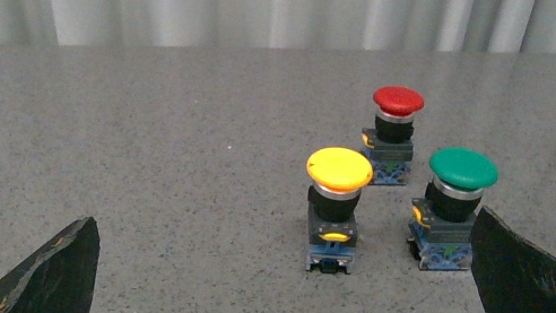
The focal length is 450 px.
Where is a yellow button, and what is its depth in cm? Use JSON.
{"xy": [340, 168], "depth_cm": 26.7}
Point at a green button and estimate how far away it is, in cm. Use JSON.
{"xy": [466, 168], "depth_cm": 26.6}
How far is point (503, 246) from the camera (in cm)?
8.8
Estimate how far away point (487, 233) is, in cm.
9.4
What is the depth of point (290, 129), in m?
0.458
